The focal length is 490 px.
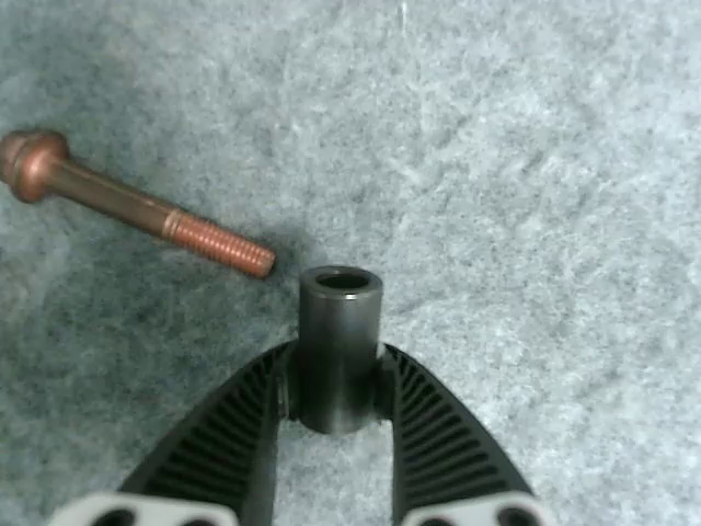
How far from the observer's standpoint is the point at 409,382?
4.32 inches

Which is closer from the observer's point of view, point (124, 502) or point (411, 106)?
point (124, 502)

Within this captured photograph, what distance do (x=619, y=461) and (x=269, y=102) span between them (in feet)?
0.47

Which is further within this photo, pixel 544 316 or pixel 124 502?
pixel 544 316

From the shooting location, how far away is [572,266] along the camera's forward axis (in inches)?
5.87

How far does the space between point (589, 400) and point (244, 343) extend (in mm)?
98

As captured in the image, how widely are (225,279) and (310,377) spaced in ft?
0.14

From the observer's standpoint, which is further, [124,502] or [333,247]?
[333,247]

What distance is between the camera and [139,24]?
0.15 meters

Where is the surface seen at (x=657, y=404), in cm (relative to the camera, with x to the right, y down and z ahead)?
(8.5, 4.1, 14.3)

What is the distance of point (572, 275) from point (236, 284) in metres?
0.10

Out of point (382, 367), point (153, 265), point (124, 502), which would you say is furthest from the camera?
point (153, 265)

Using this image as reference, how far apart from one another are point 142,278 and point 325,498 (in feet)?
0.25

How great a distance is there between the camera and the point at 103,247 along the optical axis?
0.14m

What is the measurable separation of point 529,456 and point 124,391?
109 millimetres

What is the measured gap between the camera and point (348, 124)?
5.91 inches

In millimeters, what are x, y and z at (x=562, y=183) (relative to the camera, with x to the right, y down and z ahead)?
(62, -25, 155)

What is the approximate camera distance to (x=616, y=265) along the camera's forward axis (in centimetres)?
15.1

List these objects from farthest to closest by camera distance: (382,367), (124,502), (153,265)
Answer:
(153,265)
(382,367)
(124,502)

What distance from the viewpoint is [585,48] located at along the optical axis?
0.544ft

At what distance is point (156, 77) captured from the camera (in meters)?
0.15

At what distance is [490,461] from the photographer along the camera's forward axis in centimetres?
8.6

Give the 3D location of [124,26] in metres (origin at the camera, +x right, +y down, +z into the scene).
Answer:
(-0.072, -0.071, 0.148)
